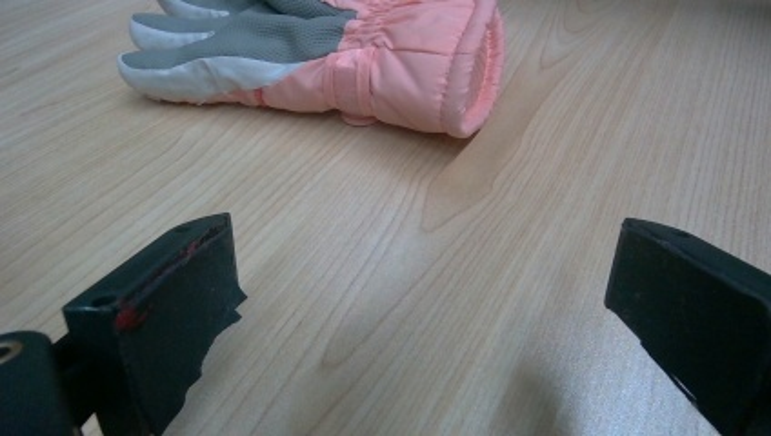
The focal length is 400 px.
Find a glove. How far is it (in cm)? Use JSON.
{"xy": [395, 60], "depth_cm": 15.9}
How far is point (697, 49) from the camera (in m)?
0.22
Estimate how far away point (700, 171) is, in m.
0.16
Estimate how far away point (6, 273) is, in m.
0.14
